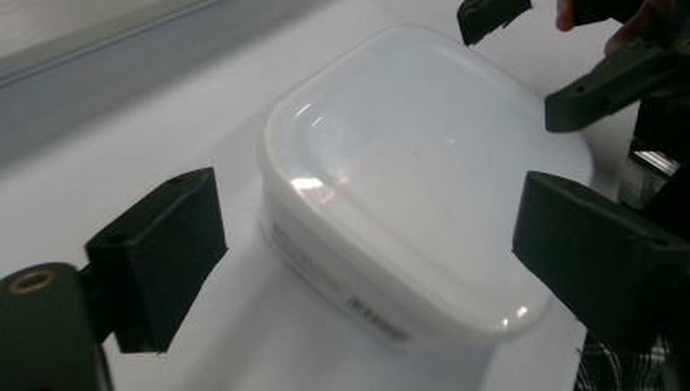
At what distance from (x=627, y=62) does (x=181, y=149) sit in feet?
0.646

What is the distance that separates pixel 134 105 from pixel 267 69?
0.260 feet

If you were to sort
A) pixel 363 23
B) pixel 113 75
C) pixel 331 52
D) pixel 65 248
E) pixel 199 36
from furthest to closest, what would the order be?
1. pixel 363 23
2. pixel 331 52
3. pixel 199 36
4. pixel 113 75
5. pixel 65 248

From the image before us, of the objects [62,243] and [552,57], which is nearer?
[62,243]

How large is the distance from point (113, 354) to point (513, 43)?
14.41 inches

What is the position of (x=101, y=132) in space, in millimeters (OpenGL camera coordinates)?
(-118, 31, -170)

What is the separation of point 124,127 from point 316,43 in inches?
5.38

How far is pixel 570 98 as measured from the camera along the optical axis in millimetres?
136

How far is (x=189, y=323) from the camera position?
5.45 inches

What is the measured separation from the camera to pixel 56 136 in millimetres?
163

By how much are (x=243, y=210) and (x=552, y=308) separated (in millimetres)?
169

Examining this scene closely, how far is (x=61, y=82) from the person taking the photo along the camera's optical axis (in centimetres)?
17.8

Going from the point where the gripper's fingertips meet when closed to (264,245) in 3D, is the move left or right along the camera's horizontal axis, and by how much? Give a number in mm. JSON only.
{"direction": "left", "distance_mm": 47}

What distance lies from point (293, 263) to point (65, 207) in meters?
0.099

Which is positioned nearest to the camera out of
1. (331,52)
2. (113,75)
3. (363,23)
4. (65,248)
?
(65,248)

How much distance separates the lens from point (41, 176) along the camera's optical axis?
0.152m

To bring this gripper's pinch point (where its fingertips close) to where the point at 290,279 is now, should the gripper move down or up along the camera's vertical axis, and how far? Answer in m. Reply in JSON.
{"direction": "down", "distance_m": 0.035}

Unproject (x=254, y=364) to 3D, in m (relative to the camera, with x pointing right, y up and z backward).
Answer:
(-0.035, -0.066, -0.137)

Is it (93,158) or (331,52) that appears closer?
(93,158)

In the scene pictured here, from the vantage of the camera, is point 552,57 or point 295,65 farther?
point 552,57

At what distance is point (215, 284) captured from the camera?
14.8 centimetres

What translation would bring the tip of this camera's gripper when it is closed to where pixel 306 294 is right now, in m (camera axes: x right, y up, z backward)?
(-0.027, -0.042, -0.045)

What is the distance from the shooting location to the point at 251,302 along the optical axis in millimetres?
149

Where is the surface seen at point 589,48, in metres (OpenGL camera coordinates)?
(0.250, 0.151, -0.358)

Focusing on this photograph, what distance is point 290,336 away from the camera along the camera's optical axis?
0.146 meters

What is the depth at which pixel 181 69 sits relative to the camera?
0.666 feet

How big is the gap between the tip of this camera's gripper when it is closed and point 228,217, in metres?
0.084
